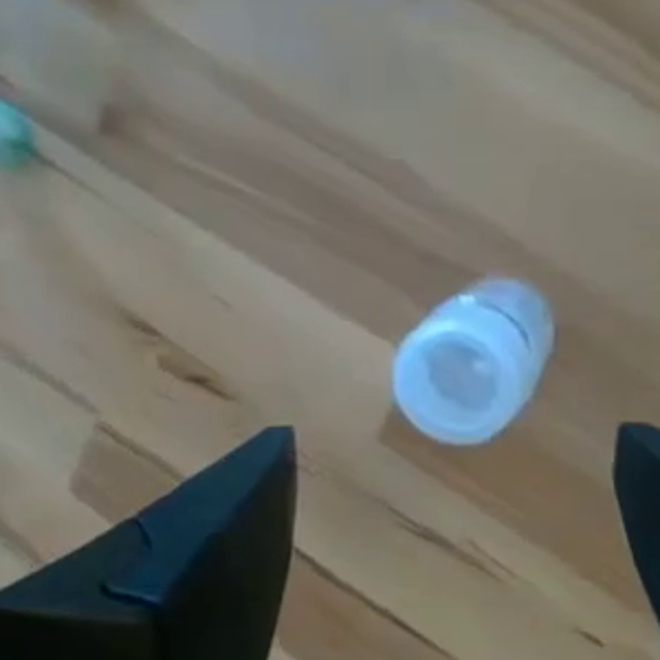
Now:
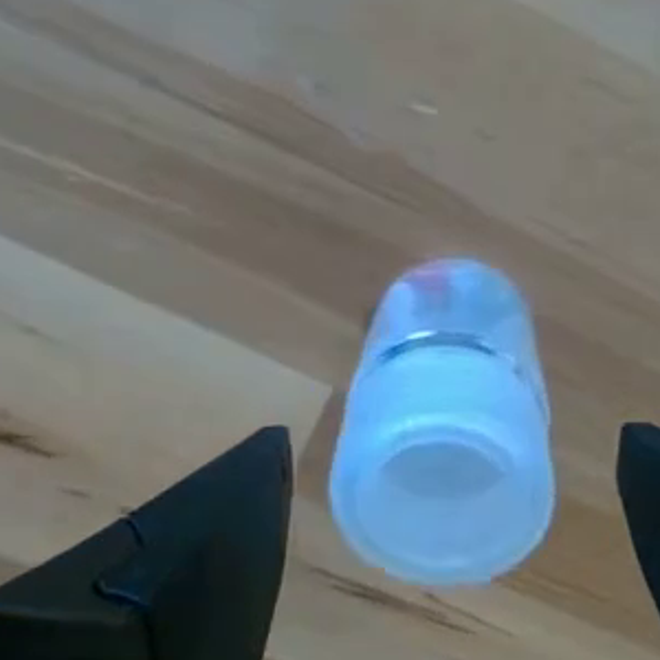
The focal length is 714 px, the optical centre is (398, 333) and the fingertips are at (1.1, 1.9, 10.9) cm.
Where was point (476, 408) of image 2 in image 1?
[484, 326]
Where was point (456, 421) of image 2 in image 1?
[468, 330]
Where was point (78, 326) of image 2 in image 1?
[258, 304]
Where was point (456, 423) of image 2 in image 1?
[468, 331]
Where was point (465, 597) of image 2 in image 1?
[492, 543]
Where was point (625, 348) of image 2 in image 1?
[620, 354]
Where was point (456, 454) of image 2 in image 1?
[464, 347]
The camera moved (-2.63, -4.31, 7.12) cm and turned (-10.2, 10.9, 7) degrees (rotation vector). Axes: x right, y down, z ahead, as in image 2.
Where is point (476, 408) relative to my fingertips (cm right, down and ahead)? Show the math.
Match in image 1: (484, 326)
Lens distortion: small
Corrected for the turn = (484, 326) rotated by (10.2, -10.9, -7) degrees = (339, 195)
Shift in y = 195 - 408 = -213 px
Pixels from centre = 195 - 333 = -138 px
Depth = (focal length × move down - pixels from centre × move ahead) / shift = (714 × (-4.31) - (-138) × 7.12) / (-213) = (-3077.34 - (-982.56)) / (-213) = -2094.78 / (-213) = 9.8 cm
Right of the camera = (x - centre x) × depth / focal length = (476 - 398) × 9.8 / 714 = 1.1 cm
Down from the camera = (y - centre y) × depth / focal length = (408 - 333) × 9.8 / 714 = 1.0 cm
From the fingertips = (right, down, depth) - fingertips = (1.1, 1.0, 9.8) - (1.1, 1.9, 10.9) = (0.0, -0.9, -1.1) cm
If I closed now, would that point be between the fingertips? maybe
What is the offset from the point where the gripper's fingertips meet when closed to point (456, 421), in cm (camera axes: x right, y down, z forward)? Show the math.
Match in image 1: (468, 330)
Lens distortion: small
Corrected for the turn = (468, 330) rotated by (10.2, -10.9, -7) degrees = (323, 201)
Shift in y = 201 - 421 = -220 px
Pixels from centre = 201 - 333 = -132 px
Depth = (focal length × move down - pixels from centre × move ahead) / shift = (714 × (-4.31) - (-132) × 7.12) / (-220) = (-3077.34 - (-939.84)) / (-220) = -2137.5 / (-220) = 9.7 cm
Right of the camera = (x - centre x) × depth / focal length = (456 - 398) × 9.7 / 714 = 0.8 cm
Down from the camera = (y - centre y) × depth / focal length = (421 - 333) × 9.7 / 714 = 1.2 cm
From the fingertips = (right, down, depth) - fingertips = (0.8, 1.2, 9.7) - (1.1, 1.9, 10.9) = (-0.3, -0.7, -1.2) cm
If I closed now, would that point be between the fingertips? maybe
